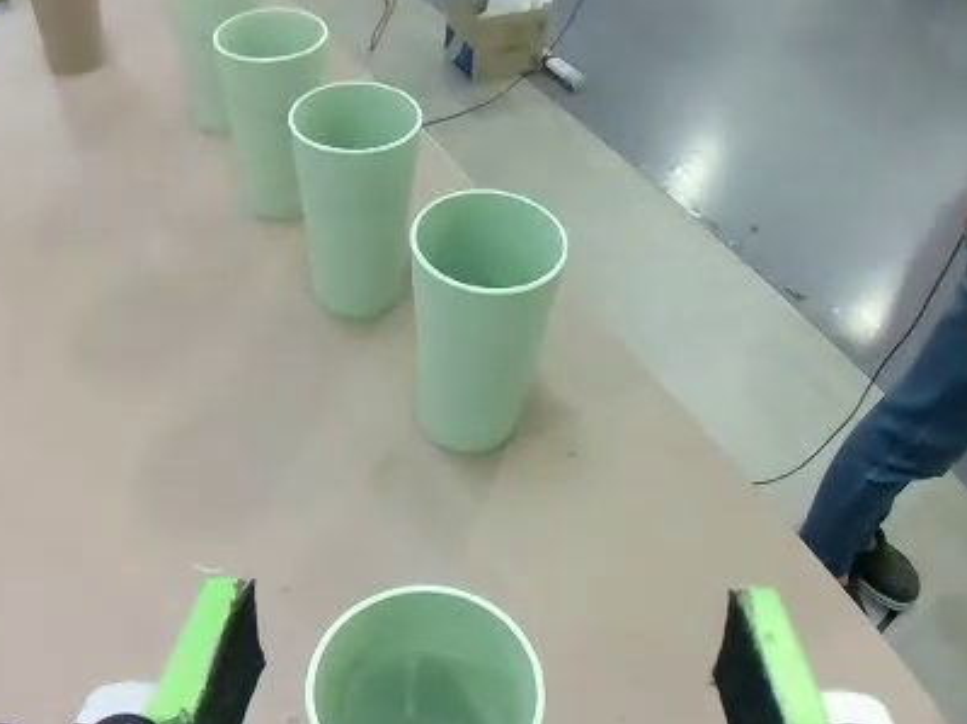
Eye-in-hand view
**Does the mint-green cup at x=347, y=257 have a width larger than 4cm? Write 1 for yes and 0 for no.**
1

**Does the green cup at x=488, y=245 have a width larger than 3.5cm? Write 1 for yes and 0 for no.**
1

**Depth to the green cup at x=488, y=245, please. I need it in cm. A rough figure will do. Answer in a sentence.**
Seen from the camera, the green cup at x=488, y=245 lies at a depth of 53cm.

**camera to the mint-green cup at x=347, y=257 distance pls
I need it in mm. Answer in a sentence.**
In this image, the depth of the mint-green cup at x=347, y=257 is roughly 607mm.

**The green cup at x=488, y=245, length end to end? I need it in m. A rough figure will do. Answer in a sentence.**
The true length of the green cup at x=488, y=245, not its pixel size, is 0.17m.

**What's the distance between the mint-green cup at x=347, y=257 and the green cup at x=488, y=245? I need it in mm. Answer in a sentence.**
The real-world distance between the mint-green cup at x=347, y=257 and the green cup at x=488, y=245 is approximately 121mm.

